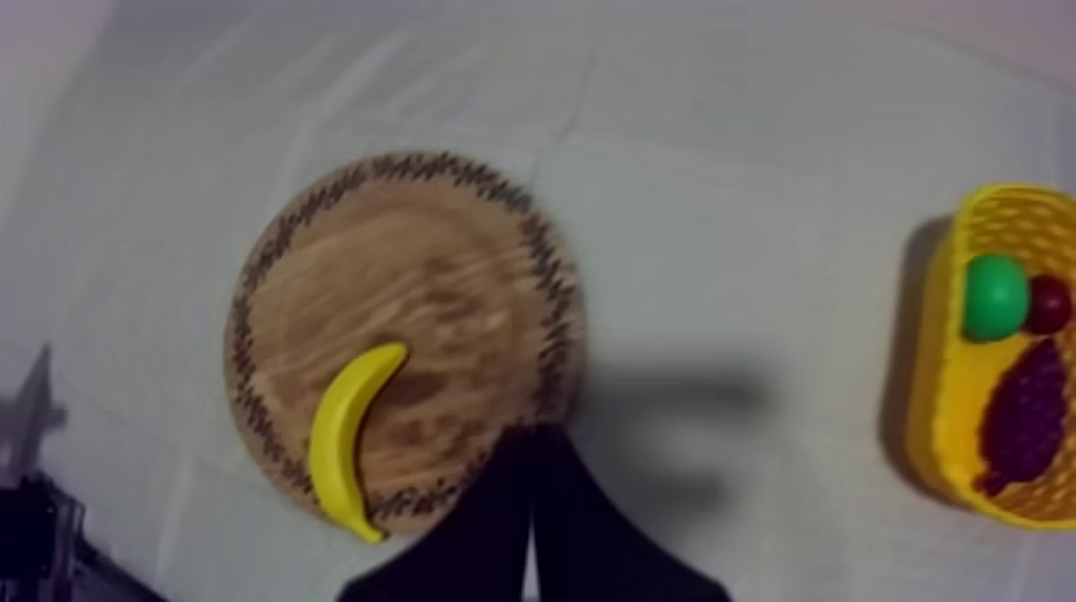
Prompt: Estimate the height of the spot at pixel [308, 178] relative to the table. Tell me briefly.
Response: The spot at pixel [308, 178] is 0.0 cm above the table.

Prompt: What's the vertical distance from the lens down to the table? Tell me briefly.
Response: The lens's height over the table is 43.3 cm.

